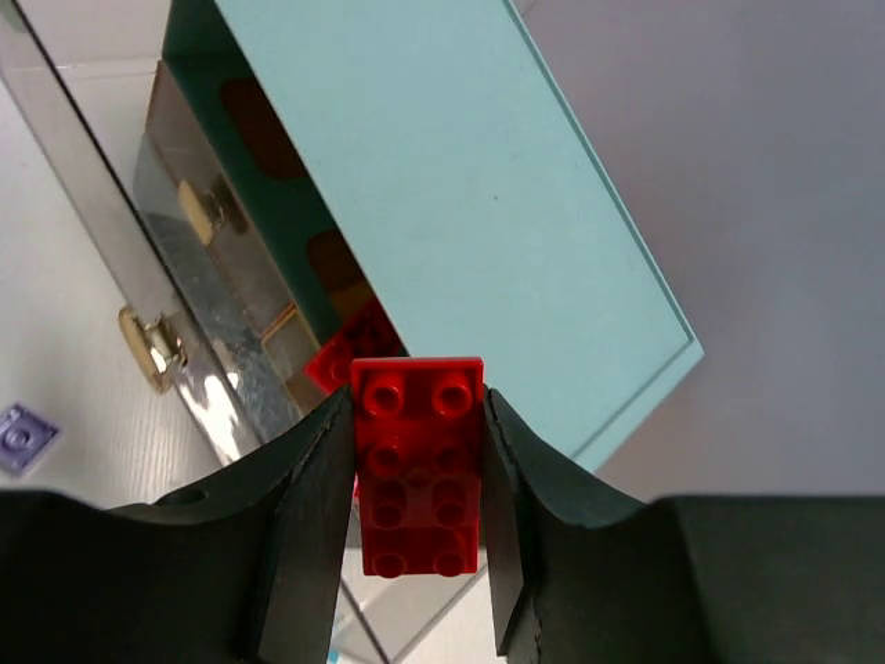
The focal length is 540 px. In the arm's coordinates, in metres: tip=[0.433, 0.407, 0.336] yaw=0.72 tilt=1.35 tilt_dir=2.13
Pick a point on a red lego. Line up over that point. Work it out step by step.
Red lego: pixel (416, 404)
Spot straight below the gripper: (420, 400)
Gap right in the image ≈ -0.007 m
Gap up in the image ≈ -0.005 m
Image right, in the arm's axes = (cos(yaw), sin(yaw)) = (cos(0.72), sin(0.72)) = (0.752, 0.659)
Image up, in the arm's axes = (-sin(yaw), cos(yaw)) = (-0.659, 0.752)
Move = gap right × image right + gap up × image up = -0.007 × (0.752, 0.659) + (-0.005) × (-0.659, 0.752) = (-0.002, -0.008) m
New position = tip + move = (0.433, 0.407) + (-0.002, -0.008) = (0.431, 0.399) m
Distance to move = √((-0.002)² + (-0.008)²) = 0.008 m
Already lined up (within 0.02 m)? 0.008 < 0.02, so yes
